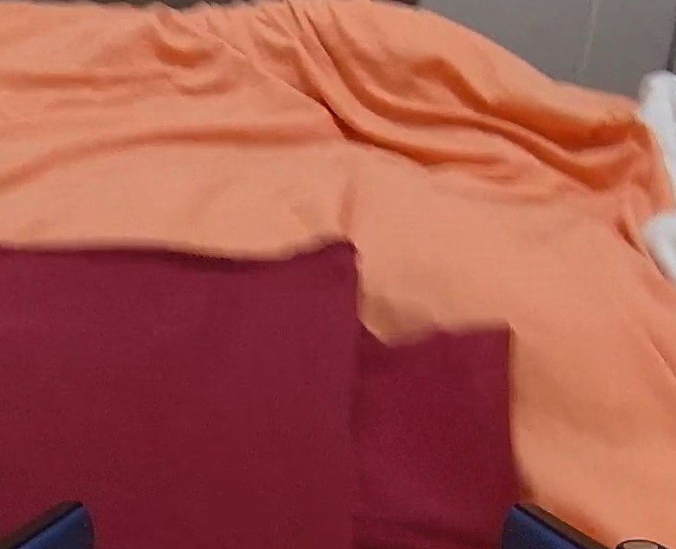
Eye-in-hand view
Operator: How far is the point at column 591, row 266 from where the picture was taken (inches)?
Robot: 16.6 in, roughly.
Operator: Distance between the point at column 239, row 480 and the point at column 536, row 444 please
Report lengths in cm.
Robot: It's about 14.4 cm.
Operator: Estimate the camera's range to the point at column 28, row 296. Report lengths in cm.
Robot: About 30.8 cm.
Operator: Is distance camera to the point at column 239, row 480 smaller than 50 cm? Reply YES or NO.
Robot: YES.
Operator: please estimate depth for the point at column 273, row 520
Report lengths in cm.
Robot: Looks like 19.0 cm.
